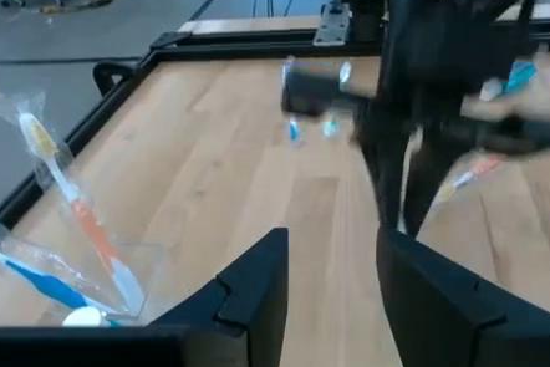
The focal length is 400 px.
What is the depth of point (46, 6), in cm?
378.5
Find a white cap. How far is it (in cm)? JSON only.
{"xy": [86, 316], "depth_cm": 23.2}
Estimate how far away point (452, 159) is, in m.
0.25
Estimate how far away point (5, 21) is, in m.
3.70
